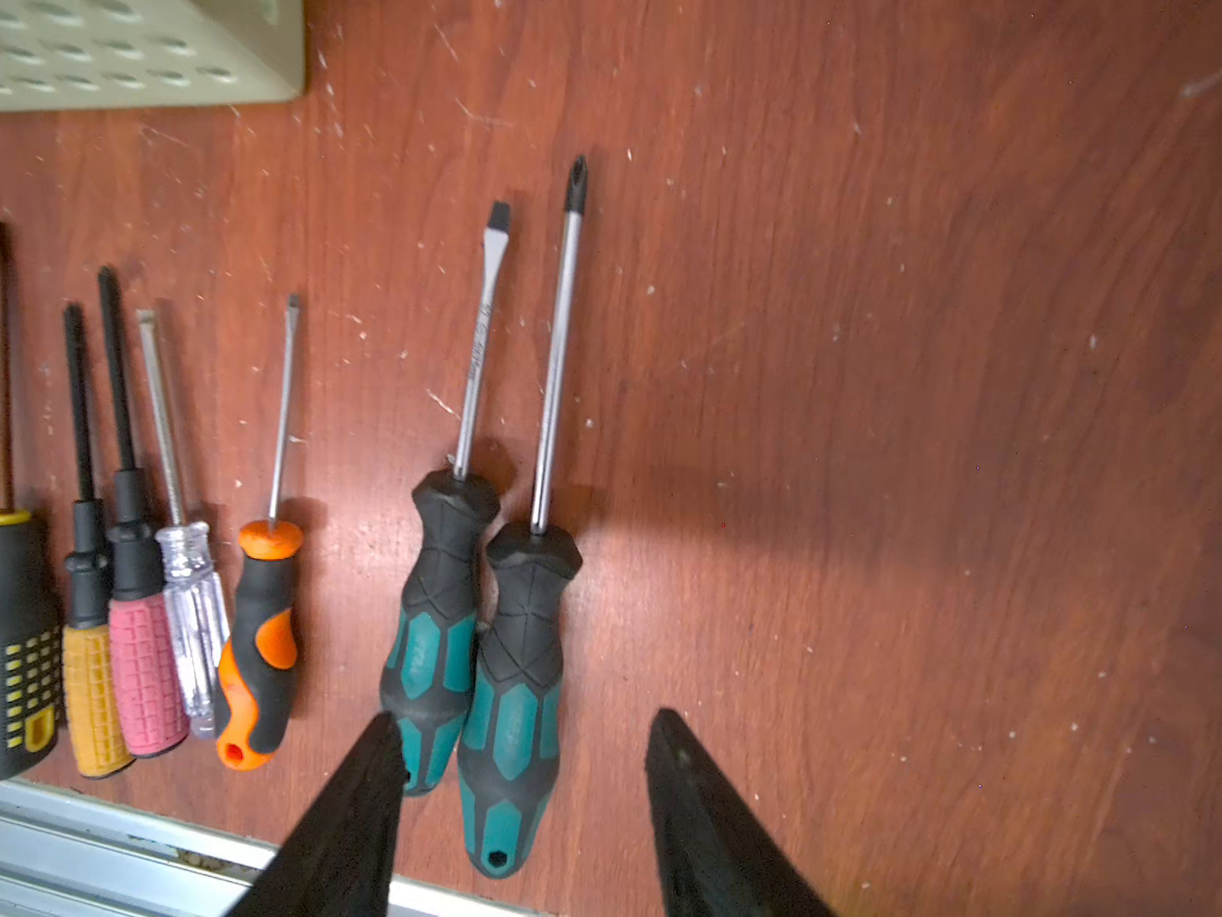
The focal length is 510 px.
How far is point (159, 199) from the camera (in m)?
0.171
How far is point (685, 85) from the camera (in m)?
0.145
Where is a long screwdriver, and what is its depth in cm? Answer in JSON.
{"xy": [429, 660], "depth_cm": 15.6}
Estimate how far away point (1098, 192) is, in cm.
13.7
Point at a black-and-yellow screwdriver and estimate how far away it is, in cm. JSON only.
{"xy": [7, 632], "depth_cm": 18.6}
